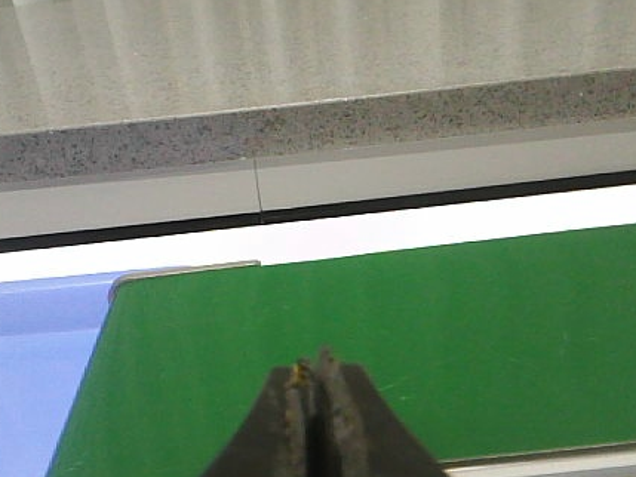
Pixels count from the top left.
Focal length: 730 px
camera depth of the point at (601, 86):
0.538 metres
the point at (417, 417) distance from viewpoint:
0.266 metres
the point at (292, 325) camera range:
0.326 metres
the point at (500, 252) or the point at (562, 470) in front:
the point at (562, 470)
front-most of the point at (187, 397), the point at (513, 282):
the point at (187, 397)
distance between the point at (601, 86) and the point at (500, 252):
0.241 metres
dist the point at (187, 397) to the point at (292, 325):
0.060 metres
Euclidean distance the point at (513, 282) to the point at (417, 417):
0.102 metres
